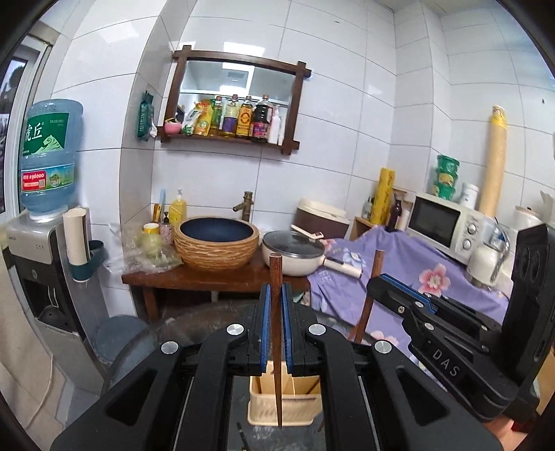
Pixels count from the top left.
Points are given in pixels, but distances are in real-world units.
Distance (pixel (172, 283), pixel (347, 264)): 72 cm
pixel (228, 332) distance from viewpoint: 8 cm
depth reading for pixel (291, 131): 106 cm
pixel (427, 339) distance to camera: 8 cm
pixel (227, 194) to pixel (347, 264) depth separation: 26 cm
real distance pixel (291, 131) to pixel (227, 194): 49 cm
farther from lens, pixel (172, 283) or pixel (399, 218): pixel (399, 218)
